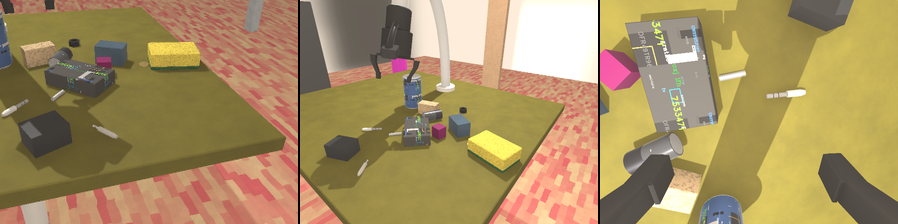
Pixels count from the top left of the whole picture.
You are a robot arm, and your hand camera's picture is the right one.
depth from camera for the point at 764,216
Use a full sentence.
By my estimate, the point at 764,216 is 288 mm from the camera.
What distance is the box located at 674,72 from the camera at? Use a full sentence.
Along the camera's viewing axis, the box located at 674,72 is 181 mm out.
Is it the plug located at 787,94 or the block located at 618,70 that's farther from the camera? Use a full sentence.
Comparing how far the plug located at 787,94 and the block located at 618,70 are from the camera, the farther is the plug.
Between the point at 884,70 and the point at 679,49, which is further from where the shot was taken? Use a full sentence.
Looking at the point at 679,49 and the point at 884,70, the one further back is the point at 884,70.
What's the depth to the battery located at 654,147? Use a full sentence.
Relative to the camera, the battery located at 654,147 sits at a depth of 200 mm.
